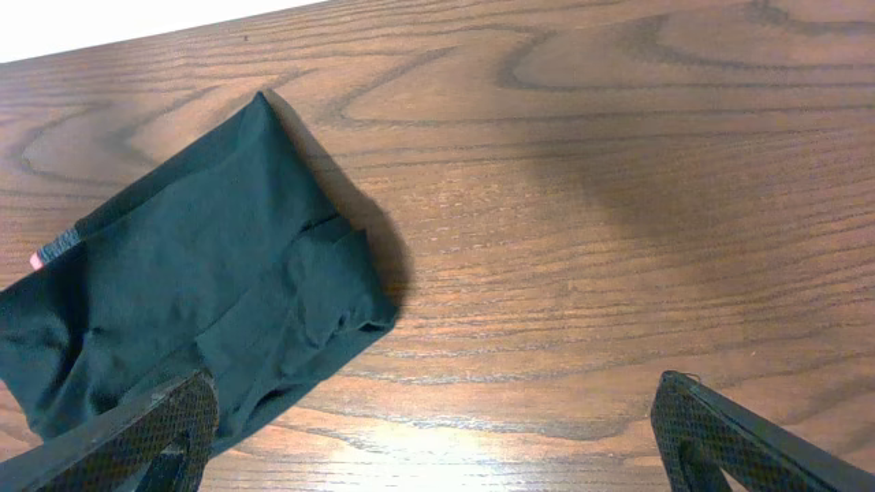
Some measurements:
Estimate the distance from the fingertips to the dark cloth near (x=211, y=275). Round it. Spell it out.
twenty-eight centimetres

